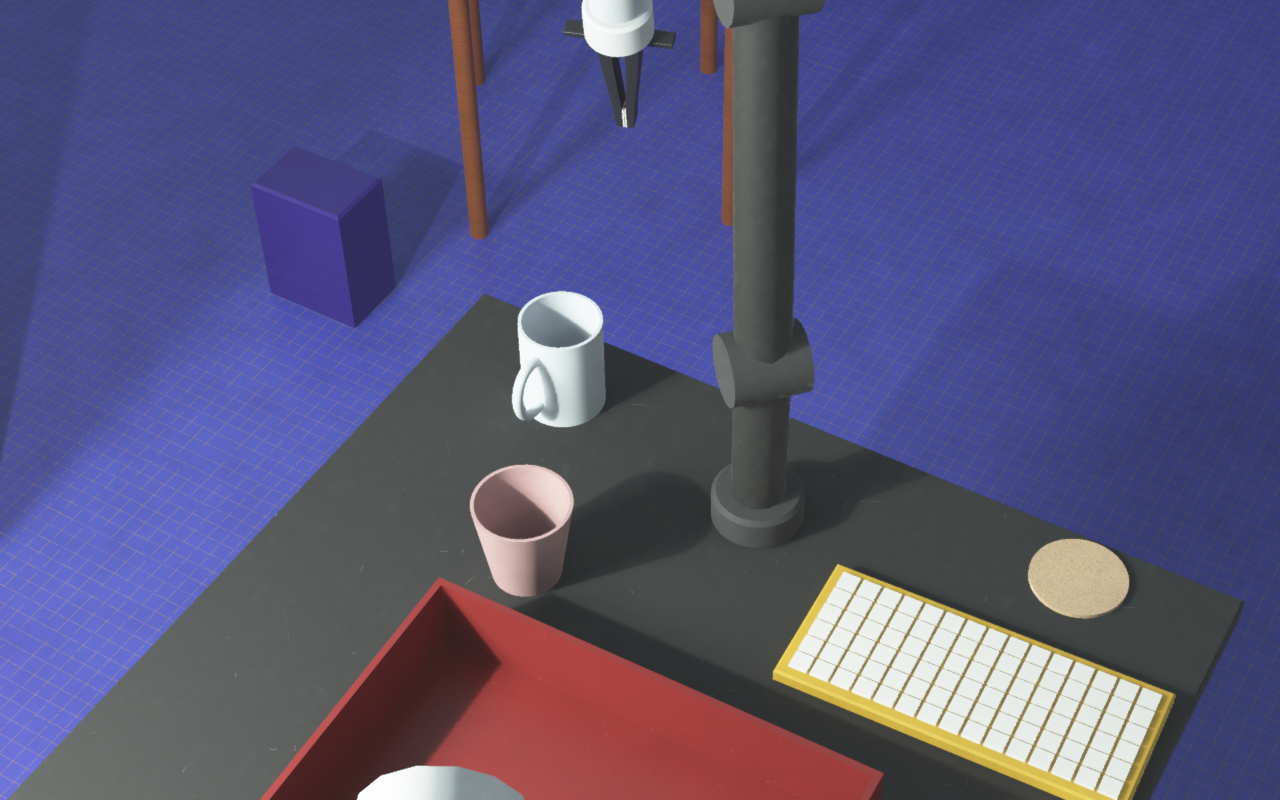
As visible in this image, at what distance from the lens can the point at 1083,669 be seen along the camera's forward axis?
170.8 cm

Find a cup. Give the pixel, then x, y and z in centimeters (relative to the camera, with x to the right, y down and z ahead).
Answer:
(523, 516), at (-10.1, 10.1, 181.2)

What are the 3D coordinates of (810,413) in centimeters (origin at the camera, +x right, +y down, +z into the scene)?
(23.5, 1.9, 286.5)

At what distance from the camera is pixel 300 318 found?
3014 millimetres

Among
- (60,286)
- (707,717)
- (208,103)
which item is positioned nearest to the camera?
(707,717)

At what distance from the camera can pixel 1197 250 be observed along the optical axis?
3.089 meters

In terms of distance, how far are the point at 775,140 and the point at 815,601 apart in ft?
1.413

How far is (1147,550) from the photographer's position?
2.685m

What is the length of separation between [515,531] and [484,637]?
12.7 centimetres

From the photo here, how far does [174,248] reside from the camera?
123.02 inches

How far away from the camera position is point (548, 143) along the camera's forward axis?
3.288 m

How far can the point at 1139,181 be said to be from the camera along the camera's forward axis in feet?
10.507

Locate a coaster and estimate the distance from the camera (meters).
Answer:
[1078, 578], 1.792 meters

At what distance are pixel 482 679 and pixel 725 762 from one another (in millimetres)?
217

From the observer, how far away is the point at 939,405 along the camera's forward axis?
2.873 meters

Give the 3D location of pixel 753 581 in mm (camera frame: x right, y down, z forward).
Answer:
(98, 157, 1800)

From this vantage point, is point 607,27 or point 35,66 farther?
point 35,66

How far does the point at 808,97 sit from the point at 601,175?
383mm

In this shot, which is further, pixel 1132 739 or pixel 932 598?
pixel 932 598
